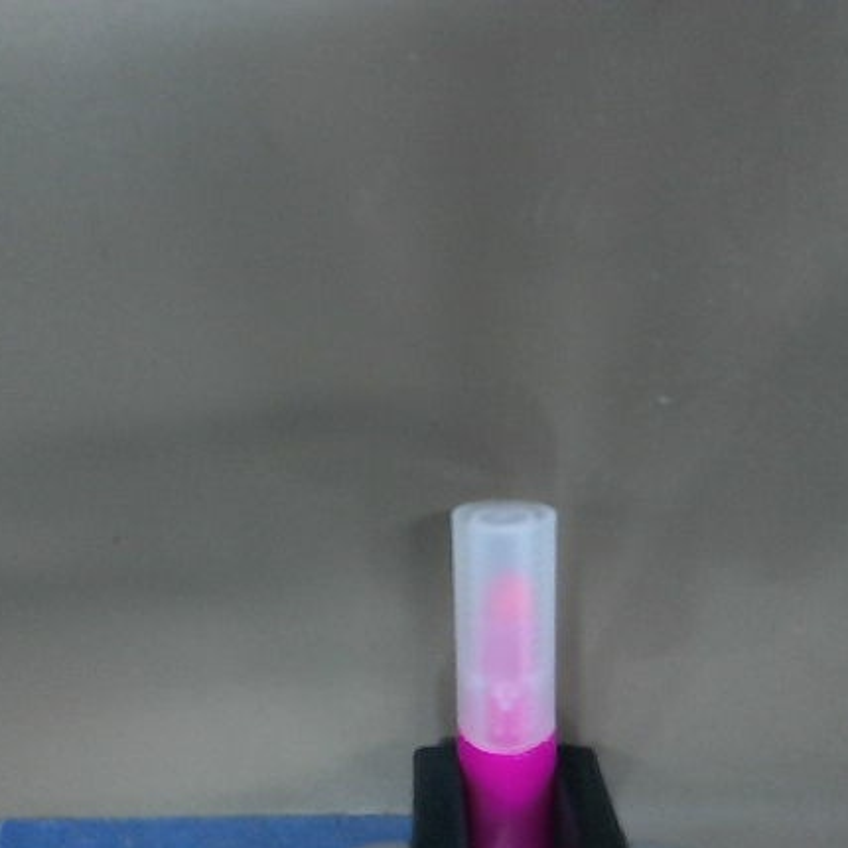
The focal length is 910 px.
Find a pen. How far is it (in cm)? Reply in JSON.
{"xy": [503, 537], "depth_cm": 13.1}
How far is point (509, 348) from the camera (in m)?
0.141
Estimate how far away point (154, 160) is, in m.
0.144
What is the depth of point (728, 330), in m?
0.135
